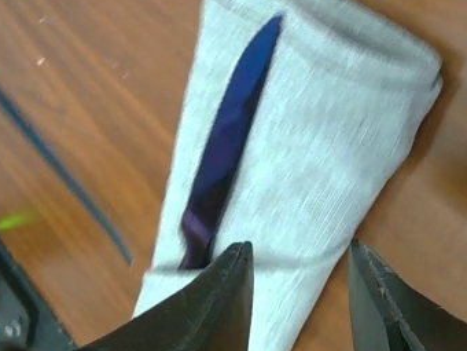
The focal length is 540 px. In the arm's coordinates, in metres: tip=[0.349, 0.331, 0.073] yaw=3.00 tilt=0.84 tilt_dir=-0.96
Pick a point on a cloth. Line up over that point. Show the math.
Cloth: at (352, 86)
Going straight down, the gripper lands at: (397, 200)
Offset right in the image: about -0.007 m
Offset up in the image: about 0.041 m
Image right, in the arm's axes = (cos(yaw), sin(yaw)) = (cos(3.00), sin(3.00)) = (-0.990, 0.141)
Image up, in the arm's axes = (-sin(yaw), cos(yaw)) = (-0.141, -0.990)
Move = offset right * image right + offset up * image up = -0.007 * (-0.990, 0.141) + 0.041 * (-0.141, -0.990) = (0.001, -0.042) m
Goal = tip + move = (0.349, 0.331) + (0.001, -0.042) = (0.350, 0.289) m
Distance to move = sqrt(0.001^2 + (-0.042)^2) = 0.042 m
Lined up before the move (within 0.02 m)? 0.042 >= 0.02, so no
